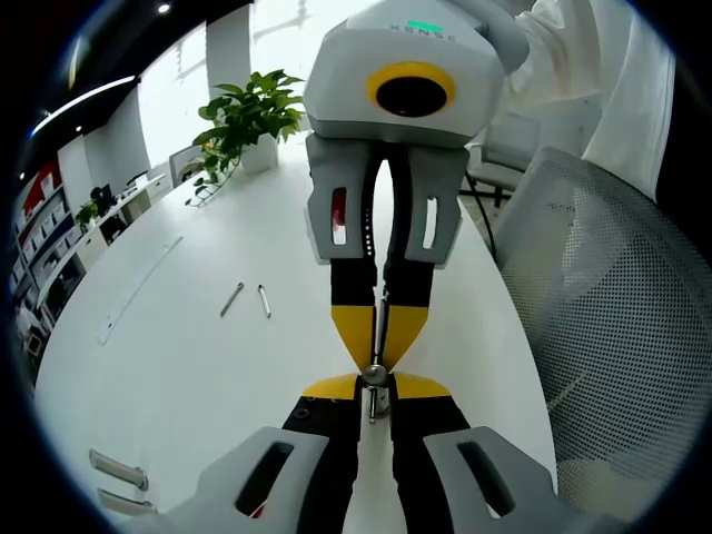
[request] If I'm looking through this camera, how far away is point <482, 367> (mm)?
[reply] approximately 168 mm
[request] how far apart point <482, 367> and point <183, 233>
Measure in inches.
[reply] approximately 23.0 in
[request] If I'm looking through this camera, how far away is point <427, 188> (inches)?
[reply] approximately 4.2 in
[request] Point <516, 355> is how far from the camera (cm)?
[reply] approximately 17.1 cm
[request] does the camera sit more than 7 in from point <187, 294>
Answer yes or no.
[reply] yes
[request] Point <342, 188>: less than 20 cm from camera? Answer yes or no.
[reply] yes
